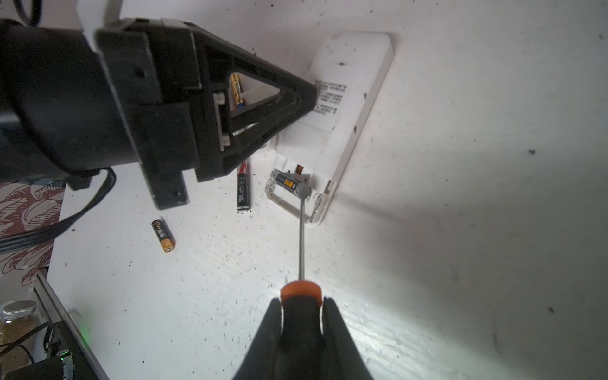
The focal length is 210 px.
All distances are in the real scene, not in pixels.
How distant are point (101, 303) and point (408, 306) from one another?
0.425 m

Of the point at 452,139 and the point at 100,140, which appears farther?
the point at 452,139

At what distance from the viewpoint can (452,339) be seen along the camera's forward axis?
11.2cm

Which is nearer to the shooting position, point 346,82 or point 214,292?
point 346,82

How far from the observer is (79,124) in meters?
0.086

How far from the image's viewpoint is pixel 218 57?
96 mm

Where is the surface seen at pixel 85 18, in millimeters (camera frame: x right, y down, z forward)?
(-76, -55, 74)

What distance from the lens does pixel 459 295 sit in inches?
4.41

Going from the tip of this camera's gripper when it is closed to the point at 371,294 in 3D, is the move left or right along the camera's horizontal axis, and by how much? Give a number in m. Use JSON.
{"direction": "right", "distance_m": 0.044}

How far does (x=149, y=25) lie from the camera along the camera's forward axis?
7.6 cm

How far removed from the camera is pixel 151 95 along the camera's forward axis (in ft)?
0.240

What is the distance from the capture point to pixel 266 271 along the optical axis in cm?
17.6

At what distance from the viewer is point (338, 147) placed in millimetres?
137

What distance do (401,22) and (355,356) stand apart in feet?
0.577

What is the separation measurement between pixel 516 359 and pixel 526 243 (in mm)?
50

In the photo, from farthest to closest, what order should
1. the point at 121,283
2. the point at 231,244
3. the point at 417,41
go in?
1. the point at 121,283
2. the point at 231,244
3. the point at 417,41

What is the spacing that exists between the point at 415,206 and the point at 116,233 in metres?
0.400

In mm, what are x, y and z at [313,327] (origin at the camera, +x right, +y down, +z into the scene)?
(4, 48, 78)

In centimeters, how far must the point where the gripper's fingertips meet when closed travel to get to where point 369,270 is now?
6.0

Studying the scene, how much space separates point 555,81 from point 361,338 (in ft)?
0.538

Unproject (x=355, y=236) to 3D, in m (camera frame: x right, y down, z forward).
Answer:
(0.035, 0.031, 0.142)

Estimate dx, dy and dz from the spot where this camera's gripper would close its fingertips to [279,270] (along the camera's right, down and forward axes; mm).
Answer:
(-18, 12, 75)

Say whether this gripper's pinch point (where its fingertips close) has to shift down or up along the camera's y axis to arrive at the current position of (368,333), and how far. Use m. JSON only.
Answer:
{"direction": "down", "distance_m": 0.035}

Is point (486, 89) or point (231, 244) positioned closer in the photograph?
point (486, 89)

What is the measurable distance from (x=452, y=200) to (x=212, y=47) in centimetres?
13.9

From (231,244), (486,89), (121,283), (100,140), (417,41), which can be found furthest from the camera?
(121,283)

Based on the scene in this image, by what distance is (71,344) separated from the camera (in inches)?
13.35
